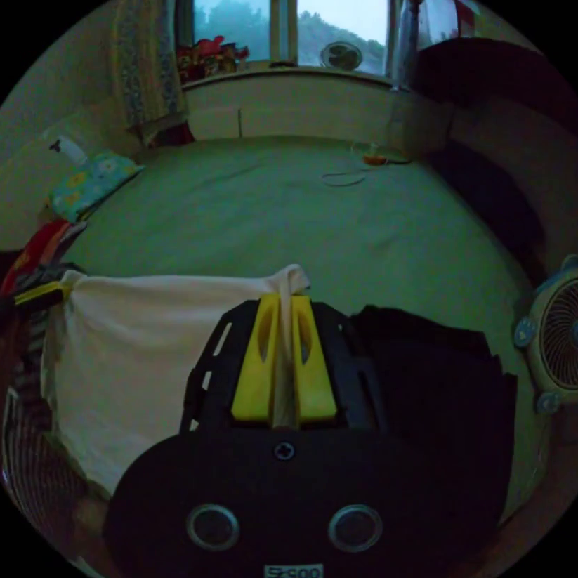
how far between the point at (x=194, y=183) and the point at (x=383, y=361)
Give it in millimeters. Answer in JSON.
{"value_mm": 771}

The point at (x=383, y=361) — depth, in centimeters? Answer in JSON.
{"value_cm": 18.3}

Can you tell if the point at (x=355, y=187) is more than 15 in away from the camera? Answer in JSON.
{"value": true}

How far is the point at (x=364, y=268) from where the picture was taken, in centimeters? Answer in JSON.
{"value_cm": 35.4}

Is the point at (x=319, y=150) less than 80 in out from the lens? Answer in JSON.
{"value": true}

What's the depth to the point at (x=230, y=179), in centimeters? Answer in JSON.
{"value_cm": 61.6}

